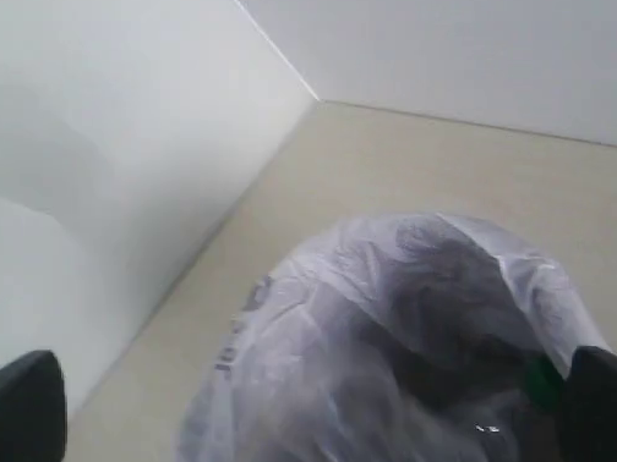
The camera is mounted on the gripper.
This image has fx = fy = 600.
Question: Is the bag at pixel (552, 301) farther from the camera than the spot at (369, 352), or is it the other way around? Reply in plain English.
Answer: The more distant is the spot at (369, 352).

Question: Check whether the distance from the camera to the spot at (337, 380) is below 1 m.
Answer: Yes.

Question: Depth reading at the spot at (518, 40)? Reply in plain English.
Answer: Approximately 0.546 m.

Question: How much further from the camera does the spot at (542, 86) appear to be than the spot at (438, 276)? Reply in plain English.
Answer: 0.182 m more distance.

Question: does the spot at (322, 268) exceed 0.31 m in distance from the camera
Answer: Yes.

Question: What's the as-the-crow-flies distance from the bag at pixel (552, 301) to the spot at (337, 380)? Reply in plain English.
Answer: About 0.206 m apart.

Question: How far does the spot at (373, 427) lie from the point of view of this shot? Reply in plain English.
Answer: 0.464 m, roughly.

